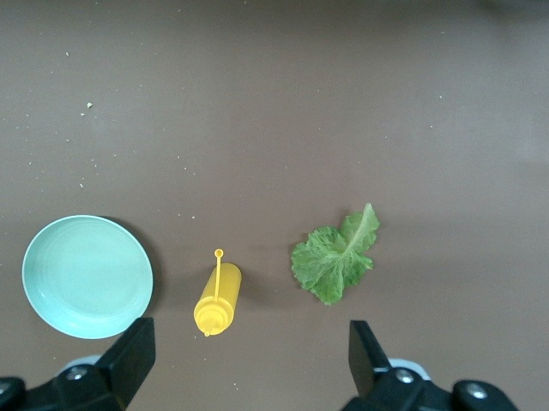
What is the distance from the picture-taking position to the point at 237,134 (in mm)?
506

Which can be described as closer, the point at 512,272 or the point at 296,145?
the point at 296,145

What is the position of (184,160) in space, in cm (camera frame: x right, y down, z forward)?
(-14.1, -7.1, 50.9)

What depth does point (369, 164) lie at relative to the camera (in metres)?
0.518

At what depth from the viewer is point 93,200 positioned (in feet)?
1.687

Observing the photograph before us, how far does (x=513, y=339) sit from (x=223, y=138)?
1.943 feet

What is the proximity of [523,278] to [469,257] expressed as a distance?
102mm

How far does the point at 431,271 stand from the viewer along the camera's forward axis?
0.544 m

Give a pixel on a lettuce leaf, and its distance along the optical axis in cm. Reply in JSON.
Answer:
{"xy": [334, 259], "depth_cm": 51.9}

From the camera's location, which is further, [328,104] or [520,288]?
[520,288]

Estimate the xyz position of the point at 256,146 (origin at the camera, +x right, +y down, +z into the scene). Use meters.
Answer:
(-0.030, -0.092, 0.510)

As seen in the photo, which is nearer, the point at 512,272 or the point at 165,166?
the point at 165,166

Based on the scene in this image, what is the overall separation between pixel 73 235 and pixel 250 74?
36.9 cm

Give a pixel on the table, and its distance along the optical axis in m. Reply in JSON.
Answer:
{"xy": [274, 112], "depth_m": 0.504}

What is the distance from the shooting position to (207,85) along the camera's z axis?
0.495m

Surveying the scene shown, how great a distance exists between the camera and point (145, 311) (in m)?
0.541

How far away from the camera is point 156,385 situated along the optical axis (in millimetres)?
559

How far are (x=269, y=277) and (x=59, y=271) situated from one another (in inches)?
13.16

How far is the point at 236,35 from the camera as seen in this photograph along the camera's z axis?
1.599ft
